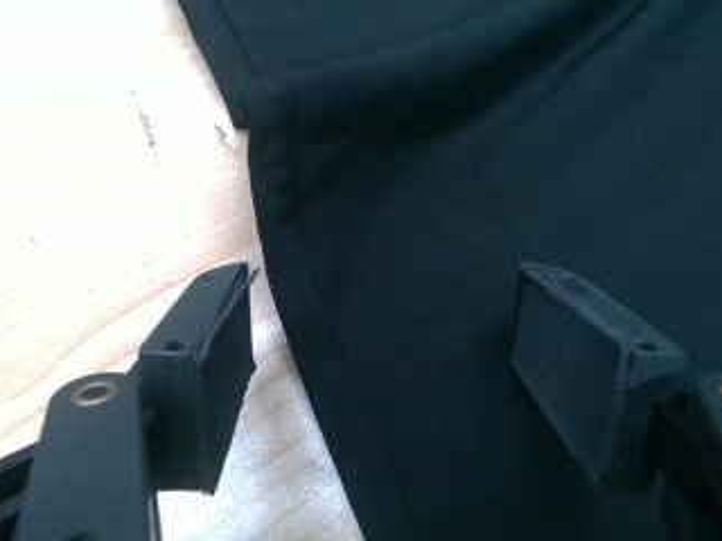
Could you figure out which of the spot at pixel (50, 343) and the spot at pixel (684, 37) is farther away? Answer in a sentence.
The more distant is the spot at pixel (684, 37).
How far away from the viewer does the spot at pixel (544, 436) sit? I need it in m. A rough figure will do. Tell me briefly.
About 0.10 m from the camera.
Please tell me the depth of the spot at pixel (93, 271) as seen from the camera. I need it in m. A rough figure will do. Tell me briefly.
Approximately 0.13 m.
From where this photo was taken, how far away is the spot at pixel (666, 219)? I need it in m. A rough figure will do. Answer in a sentence.
The spot at pixel (666, 219) sits about 0.14 m away.
What's the distance to the spot at pixel (118, 307) from the camera position? I need it in m. A rough figure will do. Tell me briefly.
Somewhere near 0.13 m.
